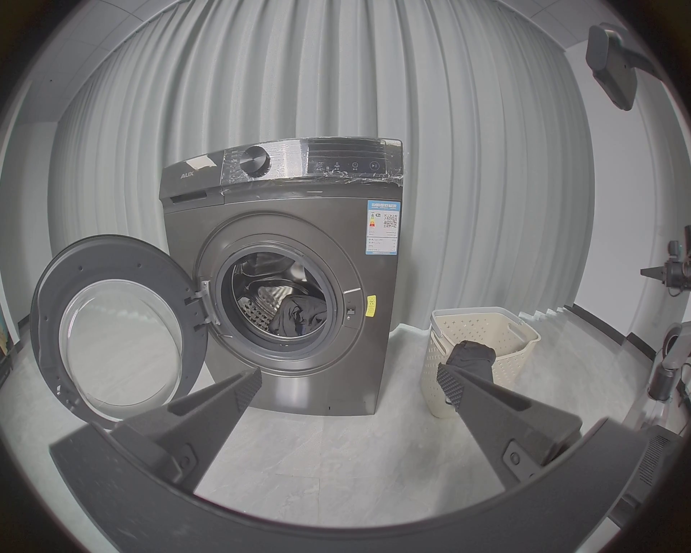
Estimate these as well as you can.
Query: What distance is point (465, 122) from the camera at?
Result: 693 mm
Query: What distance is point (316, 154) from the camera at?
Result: 319 mm
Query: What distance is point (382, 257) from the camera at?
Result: 388 mm
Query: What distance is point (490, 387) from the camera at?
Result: 61 mm
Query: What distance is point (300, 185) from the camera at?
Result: 337 mm
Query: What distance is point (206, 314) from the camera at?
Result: 435 mm
